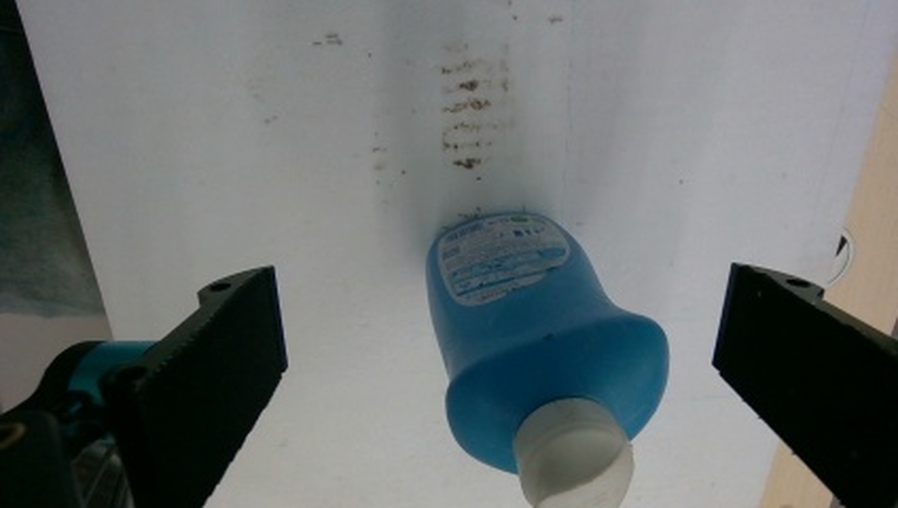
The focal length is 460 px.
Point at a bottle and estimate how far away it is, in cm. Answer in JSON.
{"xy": [555, 358], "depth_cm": 14.6}
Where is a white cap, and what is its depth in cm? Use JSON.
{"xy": [572, 445], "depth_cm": 12.2}
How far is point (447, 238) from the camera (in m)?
0.280
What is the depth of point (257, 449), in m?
0.345
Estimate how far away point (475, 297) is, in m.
0.198
